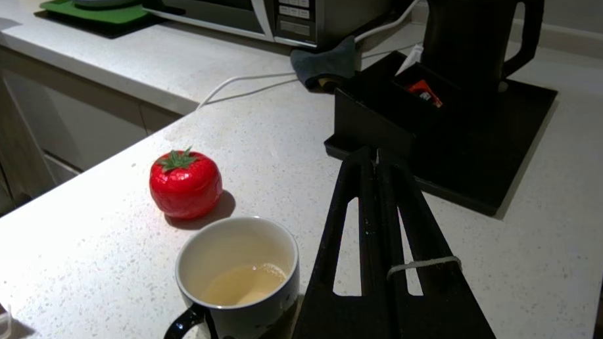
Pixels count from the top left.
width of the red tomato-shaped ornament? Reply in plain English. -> 0.074 meters, roughly.
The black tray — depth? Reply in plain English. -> 0.628 meters or so.
